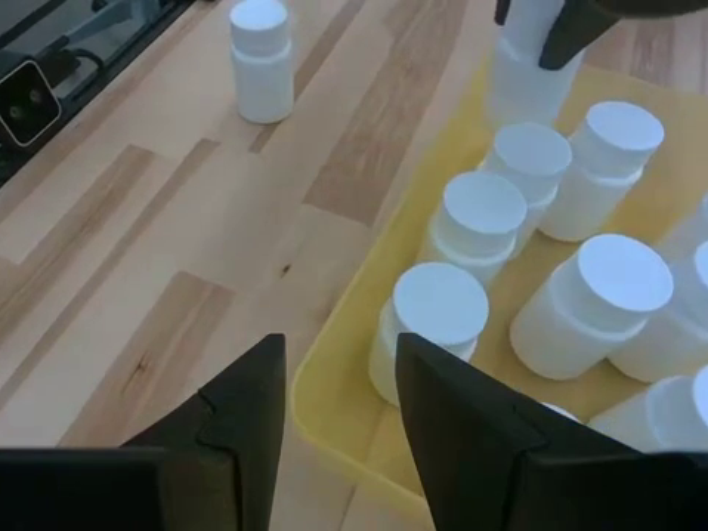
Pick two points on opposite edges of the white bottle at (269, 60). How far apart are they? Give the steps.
Actual size ≈ 3.7 cm
Endpoints: (234, 64), (291, 58)
Size in the image = √((291 - 234)² + (64 - 58)²) = 57 px
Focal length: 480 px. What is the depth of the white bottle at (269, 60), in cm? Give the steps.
Depth = focal length × actual size / size in the image = 480 × 3.7 / 57 = 31.2 cm
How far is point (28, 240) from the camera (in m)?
0.29
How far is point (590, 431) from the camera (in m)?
0.06
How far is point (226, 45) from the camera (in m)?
0.39
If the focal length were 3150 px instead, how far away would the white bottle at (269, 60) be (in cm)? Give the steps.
Depth = focal length × actual size / size in the image = 3150 × 3.7 / 57 = 204.5 cm
